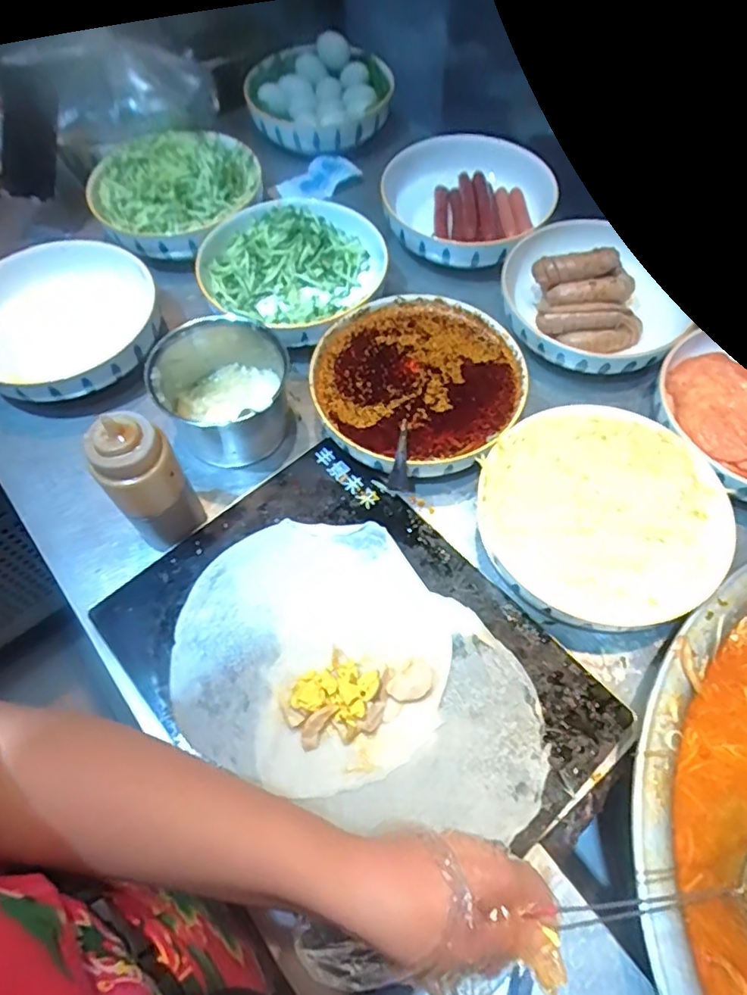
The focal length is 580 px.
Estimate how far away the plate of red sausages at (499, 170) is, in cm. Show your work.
Edge pixels: (380, 197), (558, 197)
True span: about 25.0 cm
Span in the image = 558 - 380 = 178 px
Depth = focal length * true span / span in the image = 580 * 25.0 / 178 = 81.5 cm
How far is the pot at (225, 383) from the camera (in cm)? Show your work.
Edge pixels: (216, 315), (216, 467)
True span: about 16.6 cm
Span in the image = 467 - 315 = 152 px
Depth = focal length * true span / span in the image = 580 * 16.6 / 152 = 63.3 cm
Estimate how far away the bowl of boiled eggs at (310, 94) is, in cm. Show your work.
Edge pixels: (243, 93), (394, 93)
True span: about 24.6 cm
Span in the image = 394 - 243 = 151 px
Depth = focal length * true span / span in the image = 580 * 24.6 / 151 = 94.5 cm
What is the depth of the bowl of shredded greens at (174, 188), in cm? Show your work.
Edge pixels: (85, 196), (262, 196)
True span: about 24.6 cm
Span in the image = 262 - 85 = 177 px
Depth = focal length * true span / span in the image = 580 * 24.6 / 177 = 80.6 cm
